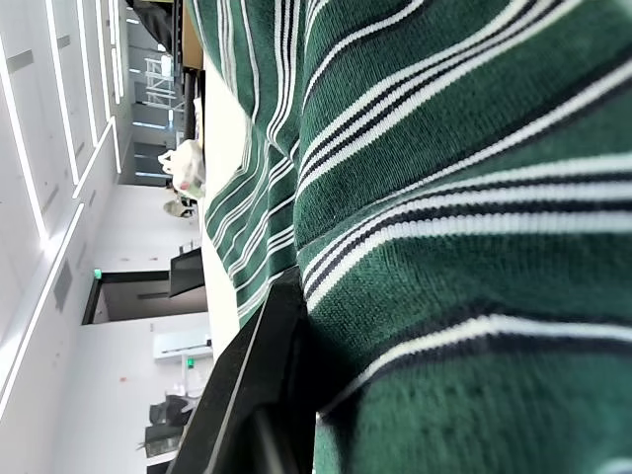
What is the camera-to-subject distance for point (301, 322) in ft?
0.212

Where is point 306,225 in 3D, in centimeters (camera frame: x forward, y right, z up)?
(8.3, -0.6, 0.8)

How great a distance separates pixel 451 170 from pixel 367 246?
24 mm

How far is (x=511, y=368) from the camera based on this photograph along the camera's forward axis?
0.061 meters

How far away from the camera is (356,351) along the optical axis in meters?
0.067

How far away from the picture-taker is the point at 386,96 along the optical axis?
69mm

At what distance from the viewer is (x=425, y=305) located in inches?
2.31

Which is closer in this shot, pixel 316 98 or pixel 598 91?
pixel 598 91

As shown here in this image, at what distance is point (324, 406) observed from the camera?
65 millimetres

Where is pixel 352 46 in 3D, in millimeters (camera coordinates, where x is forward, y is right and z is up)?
(73, 6, 50)

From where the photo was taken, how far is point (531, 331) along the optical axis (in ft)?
0.205

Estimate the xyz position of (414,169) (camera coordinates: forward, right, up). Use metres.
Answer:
(0.067, 0.020, 0.019)

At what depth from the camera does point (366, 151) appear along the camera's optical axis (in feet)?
0.236

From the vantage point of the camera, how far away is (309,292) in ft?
0.223

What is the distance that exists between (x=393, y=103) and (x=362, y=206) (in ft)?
0.079

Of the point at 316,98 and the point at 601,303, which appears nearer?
the point at 601,303

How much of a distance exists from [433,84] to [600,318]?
5.9cm

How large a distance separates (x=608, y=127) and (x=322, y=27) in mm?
69

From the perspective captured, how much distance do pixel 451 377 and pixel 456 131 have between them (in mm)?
51

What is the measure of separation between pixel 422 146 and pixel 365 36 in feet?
0.102
